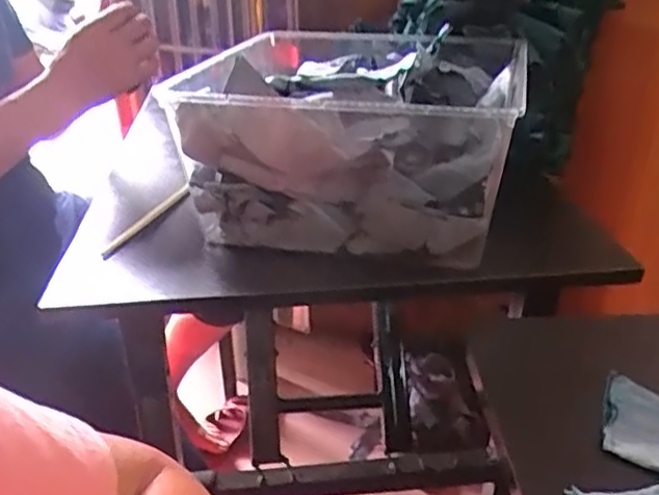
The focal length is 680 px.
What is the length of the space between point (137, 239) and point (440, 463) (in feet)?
1.238

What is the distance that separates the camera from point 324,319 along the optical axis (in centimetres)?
168.2

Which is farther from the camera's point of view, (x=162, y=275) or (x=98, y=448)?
(x=162, y=275)

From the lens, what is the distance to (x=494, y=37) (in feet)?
2.284

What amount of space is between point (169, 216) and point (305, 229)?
13.3 cm

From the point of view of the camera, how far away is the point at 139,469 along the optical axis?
309mm

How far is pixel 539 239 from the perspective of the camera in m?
0.976

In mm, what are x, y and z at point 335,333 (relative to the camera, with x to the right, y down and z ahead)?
(14, 216, 1703)

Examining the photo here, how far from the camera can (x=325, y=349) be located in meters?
1.744

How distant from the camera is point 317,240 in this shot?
0.592 meters

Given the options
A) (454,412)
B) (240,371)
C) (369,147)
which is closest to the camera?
(369,147)

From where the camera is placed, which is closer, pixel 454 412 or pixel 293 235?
pixel 293 235

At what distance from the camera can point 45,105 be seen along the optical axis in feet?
2.666

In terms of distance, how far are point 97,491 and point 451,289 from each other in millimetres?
365

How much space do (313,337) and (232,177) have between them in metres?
1.204

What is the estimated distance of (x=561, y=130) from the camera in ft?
2.337

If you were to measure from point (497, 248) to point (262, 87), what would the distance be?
59.4 cm

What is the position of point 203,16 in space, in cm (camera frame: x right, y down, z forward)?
(-25.9, -47.5, 139.1)

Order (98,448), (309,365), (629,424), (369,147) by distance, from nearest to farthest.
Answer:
(98,448) < (629,424) < (369,147) < (309,365)

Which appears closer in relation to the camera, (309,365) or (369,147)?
(369,147)

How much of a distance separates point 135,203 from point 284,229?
10.06 inches

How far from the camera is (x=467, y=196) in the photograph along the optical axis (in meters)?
0.586

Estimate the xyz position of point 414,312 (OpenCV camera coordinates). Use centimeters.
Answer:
(8.2, 6.3, 65.9)
